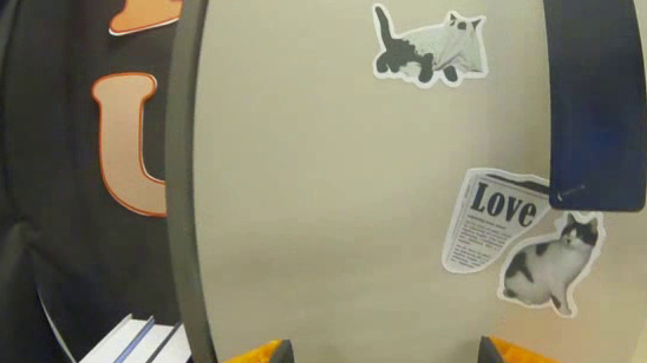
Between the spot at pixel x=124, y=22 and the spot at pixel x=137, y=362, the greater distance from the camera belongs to the spot at pixel x=124, y=22.
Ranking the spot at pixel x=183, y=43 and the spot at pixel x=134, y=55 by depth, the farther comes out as the spot at pixel x=134, y=55.
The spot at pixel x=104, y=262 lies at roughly 675mm from the camera.
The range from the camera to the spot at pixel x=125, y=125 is 638mm.
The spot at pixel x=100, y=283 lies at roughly 680mm from the camera.
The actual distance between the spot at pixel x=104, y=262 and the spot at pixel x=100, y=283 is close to 60mm.
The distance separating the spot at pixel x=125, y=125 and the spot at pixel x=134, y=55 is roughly 150mm.
